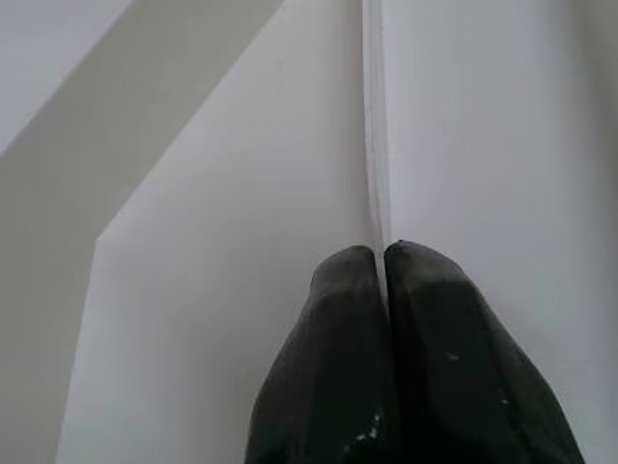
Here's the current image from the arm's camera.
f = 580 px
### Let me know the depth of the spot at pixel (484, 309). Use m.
Around 0.073 m

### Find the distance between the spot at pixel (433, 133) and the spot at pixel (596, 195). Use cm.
Around 4.0 cm

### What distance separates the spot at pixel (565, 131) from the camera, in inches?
Around 5.1 in

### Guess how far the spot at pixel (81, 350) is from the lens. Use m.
Around 0.133 m

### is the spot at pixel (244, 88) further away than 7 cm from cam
Yes

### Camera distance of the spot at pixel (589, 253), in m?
Around 0.111 m

